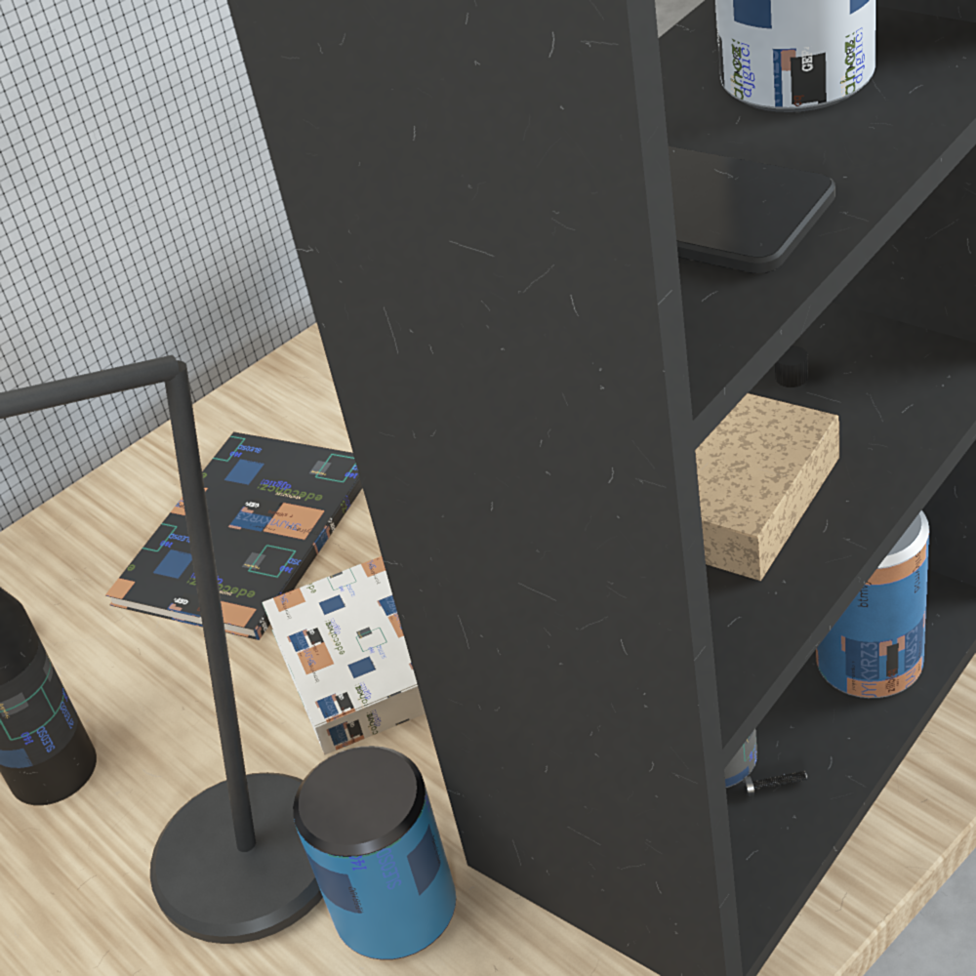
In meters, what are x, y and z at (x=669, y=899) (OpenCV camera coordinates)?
(0.093, 0.212, 0.823)

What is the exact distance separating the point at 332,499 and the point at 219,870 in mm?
337

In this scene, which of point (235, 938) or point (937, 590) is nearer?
point (235, 938)

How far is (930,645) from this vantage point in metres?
1.01

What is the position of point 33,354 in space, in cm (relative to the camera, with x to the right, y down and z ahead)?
(-37.7, -11.1, 132.4)

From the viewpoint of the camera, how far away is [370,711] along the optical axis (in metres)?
1.03

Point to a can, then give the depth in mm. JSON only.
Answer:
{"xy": [376, 851], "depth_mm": 850}

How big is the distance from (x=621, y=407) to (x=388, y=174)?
0.406 feet

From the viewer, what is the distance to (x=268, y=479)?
1.24 m

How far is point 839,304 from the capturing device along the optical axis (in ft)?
3.17

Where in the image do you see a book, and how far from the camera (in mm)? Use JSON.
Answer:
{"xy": [251, 531], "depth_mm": 1200}

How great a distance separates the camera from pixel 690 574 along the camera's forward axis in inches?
25.31

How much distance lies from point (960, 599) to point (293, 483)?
0.50 m

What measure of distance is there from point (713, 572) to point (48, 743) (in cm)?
45.9

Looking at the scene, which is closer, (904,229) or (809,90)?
(809,90)

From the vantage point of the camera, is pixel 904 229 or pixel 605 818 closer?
pixel 605 818

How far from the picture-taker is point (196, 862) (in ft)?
3.19

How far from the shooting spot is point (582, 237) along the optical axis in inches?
21.83

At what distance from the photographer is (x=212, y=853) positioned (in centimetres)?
97.4
